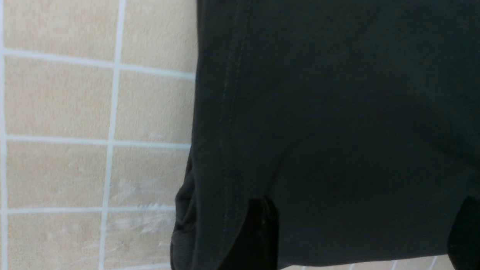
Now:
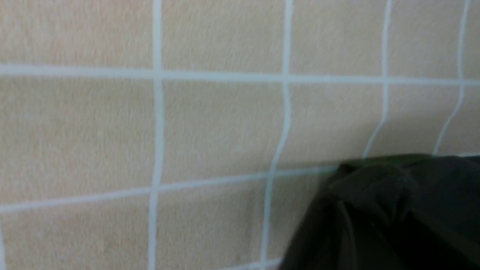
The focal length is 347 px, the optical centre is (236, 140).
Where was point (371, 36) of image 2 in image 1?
out of view
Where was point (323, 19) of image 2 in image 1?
out of view
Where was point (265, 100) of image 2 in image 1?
out of view
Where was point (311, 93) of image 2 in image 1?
out of view
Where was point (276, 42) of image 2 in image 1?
out of view
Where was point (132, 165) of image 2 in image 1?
out of view
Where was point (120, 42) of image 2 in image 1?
out of view
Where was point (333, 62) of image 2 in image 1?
out of view
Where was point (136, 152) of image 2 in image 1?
out of view
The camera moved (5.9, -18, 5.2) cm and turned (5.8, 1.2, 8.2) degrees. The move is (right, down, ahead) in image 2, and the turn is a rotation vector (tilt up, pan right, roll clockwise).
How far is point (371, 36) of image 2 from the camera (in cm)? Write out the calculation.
In image 1: out of view, so can't triangulate
Estimated depth ≈ 13.9 cm
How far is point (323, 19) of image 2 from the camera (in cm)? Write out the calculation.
In image 1: out of view, so can't triangulate
Estimated depth ≈ 12.8 cm
